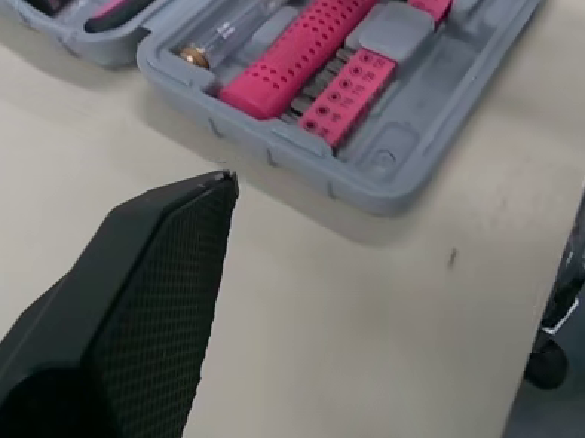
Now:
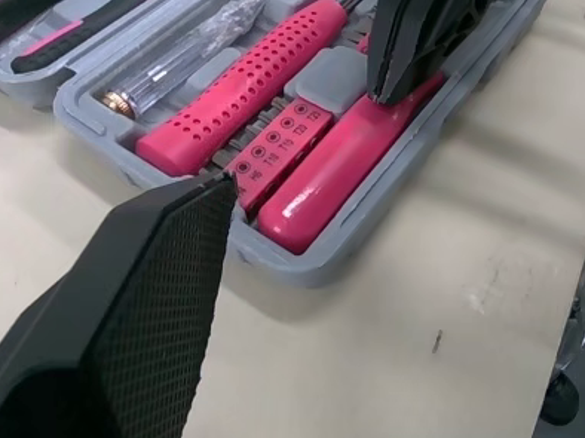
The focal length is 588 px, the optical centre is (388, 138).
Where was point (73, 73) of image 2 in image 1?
[149, 31]
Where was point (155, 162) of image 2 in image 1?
[242, 108]
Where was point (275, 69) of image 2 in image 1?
[336, 23]
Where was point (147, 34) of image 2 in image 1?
out of view
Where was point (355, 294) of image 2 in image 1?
[436, 220]
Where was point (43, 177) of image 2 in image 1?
[129, 128]
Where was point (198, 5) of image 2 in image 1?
out of view
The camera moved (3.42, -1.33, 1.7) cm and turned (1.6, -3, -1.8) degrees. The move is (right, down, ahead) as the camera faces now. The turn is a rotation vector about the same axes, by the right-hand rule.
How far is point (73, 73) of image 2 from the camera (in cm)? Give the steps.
In image 1: (149, 31)
Lens distortion: small
Corrected for the turn = (149, 31) rotated by (-1.6, 3, 1.8) degrees = (188, 43)
Parallax in x = 188 − 73 = 115 px
Pixels from centre = 188 − 388 = -200 px
Depth = (focal length × move right − pixels from centre × move ahead) / parallax = (588 × 3.42 − (-200) × 1.7) / 115 = (2010.96 − (-340)) / 115 = 2350.96 / 115 = 20.4 cm
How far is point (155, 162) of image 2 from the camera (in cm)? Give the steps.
In image 1: (242, 108)
Lens distortion: small
Corrected for the turn = (242, 108) rotated by (-1.6, 3, 1.8) degrees = (275, 121)
Parallax in x = 275 − 155 = 120 px
Pixels from centre = 275 − 388 = -113 px
Depth = (focal length × move right − pixels from centre × move ahead) / parallax = (588 × 3.42 − (-113) × 1.7) / 120 = (2010.96 − (-192.1)) / 120 = 2203.06 / 120 = 18.4 cm
